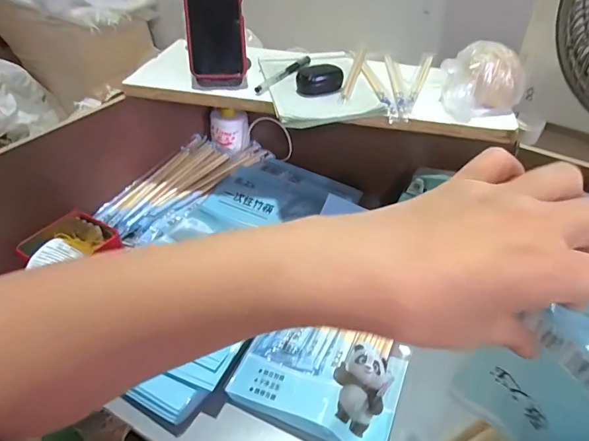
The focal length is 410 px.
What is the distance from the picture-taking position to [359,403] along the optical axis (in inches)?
17.20

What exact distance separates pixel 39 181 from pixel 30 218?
5.6 cm

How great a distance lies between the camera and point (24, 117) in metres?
1.13

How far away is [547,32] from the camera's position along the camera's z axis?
53.2 cm

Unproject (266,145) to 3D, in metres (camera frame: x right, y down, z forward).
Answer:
(-0.052, -0.146, 0.799)

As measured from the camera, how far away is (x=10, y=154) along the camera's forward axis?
0.52 metres

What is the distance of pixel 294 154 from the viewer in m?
0.78

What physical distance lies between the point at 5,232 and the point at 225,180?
305 millimetres

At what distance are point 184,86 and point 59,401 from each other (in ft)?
1.66

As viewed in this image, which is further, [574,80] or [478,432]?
[574,80]

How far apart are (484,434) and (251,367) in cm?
26.0

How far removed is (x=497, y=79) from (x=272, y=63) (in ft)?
1.13

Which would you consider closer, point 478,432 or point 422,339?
point 422,339

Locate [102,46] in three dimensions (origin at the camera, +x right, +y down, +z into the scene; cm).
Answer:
(-52.5, -48.2, 117.8)

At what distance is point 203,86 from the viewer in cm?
60.7

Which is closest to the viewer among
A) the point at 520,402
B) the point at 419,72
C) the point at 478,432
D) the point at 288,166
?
the point at 520,402

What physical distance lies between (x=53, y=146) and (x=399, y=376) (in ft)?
1.72

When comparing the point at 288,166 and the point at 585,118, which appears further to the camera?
the point at 288,166

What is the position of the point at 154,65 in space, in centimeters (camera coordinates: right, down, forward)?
(-21.7, -24.3, 66.2)

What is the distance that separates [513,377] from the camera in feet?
0.76

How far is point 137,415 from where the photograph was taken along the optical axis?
0.45m

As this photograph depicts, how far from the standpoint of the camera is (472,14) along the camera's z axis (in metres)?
0.82

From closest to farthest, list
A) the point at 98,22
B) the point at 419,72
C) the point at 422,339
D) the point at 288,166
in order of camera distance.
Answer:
the point at 422,339
the point at 419,72
the point at 288,166
the point at 98,22
